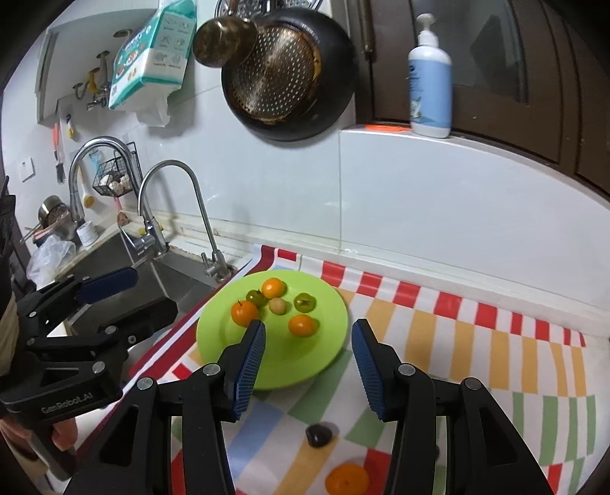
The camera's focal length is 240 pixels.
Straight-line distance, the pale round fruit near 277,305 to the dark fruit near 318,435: 194 mm.
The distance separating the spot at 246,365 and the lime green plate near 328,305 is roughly 268 mm.
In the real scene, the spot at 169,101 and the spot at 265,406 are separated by 625 mm, point to point.
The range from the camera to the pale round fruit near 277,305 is 339 mm.
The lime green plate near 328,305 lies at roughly 344 mm from the camera.
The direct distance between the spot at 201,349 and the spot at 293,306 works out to 155 mm.
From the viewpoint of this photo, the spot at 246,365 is 82 mm away.
